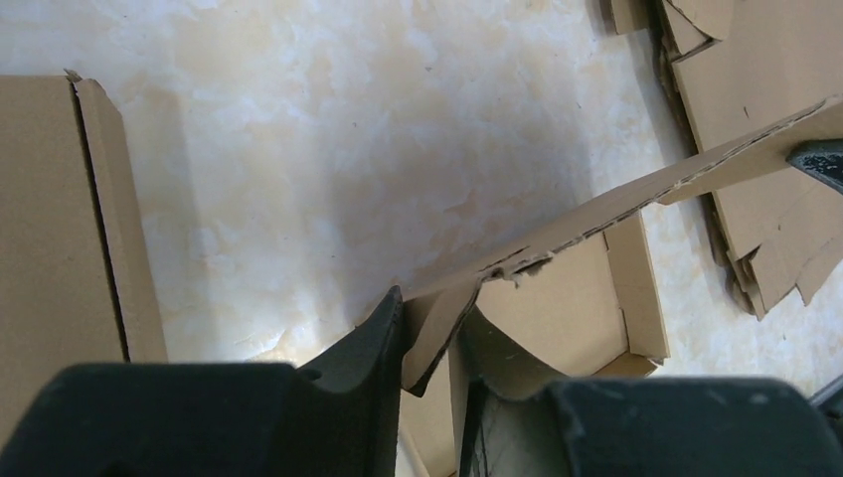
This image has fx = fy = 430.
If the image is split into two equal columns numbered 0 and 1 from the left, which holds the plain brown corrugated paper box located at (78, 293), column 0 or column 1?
Column 0.
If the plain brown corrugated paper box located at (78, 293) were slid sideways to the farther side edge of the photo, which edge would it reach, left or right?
Right.
